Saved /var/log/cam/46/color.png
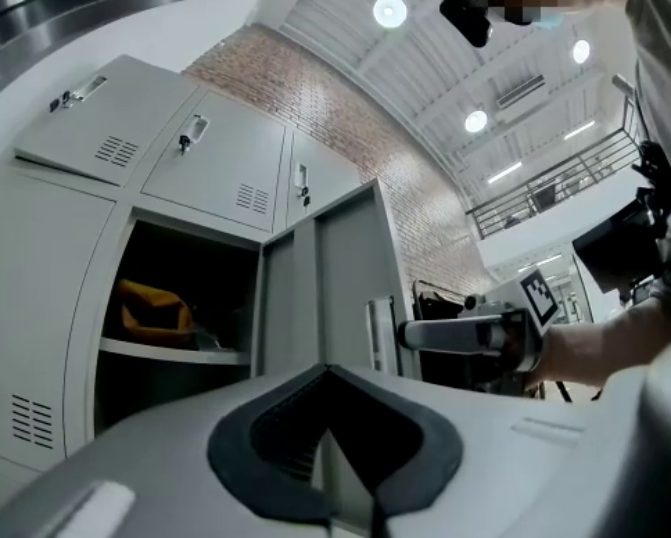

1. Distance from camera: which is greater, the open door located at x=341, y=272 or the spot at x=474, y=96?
The spot at x=474, y=96.
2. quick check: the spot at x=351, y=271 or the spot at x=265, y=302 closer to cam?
The spot at x=351, y=271.
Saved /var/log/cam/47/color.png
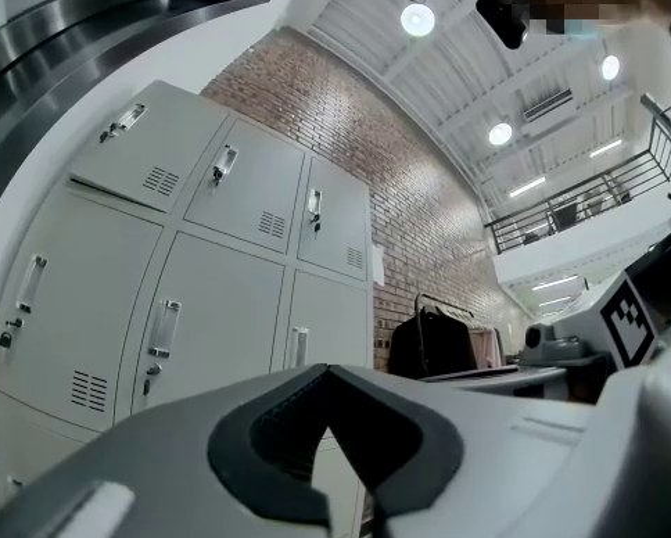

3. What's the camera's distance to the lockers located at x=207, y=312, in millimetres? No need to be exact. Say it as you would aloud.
Three hundred seventy-five millimetres.
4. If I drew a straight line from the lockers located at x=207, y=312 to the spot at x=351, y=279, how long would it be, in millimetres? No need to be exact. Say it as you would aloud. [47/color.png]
Four hundred nineteen millimetres.
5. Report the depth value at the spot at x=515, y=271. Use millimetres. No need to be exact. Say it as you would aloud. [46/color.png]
Four thousand seventeen millimetres.
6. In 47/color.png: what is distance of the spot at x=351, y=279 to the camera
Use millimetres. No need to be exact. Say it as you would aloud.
Six hundred fifty-four millimetres.
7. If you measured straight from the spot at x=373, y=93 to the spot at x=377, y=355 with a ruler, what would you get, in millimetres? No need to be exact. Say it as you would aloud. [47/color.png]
Three thousand six hundred thirty-one millimetres.
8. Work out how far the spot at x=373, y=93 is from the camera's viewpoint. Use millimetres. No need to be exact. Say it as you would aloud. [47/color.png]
Two thousand six hundred ninety-nine millimetres.
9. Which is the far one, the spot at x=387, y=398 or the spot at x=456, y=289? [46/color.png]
The spot at x=456, y=289.
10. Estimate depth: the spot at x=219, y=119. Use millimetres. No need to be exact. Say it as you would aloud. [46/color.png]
Four hundred nineteen millimetres.
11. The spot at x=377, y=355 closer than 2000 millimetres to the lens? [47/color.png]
Yes.
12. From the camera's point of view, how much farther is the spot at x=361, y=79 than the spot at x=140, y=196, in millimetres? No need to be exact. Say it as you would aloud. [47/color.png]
Two thousand two hundred ninety-seven millimetres.
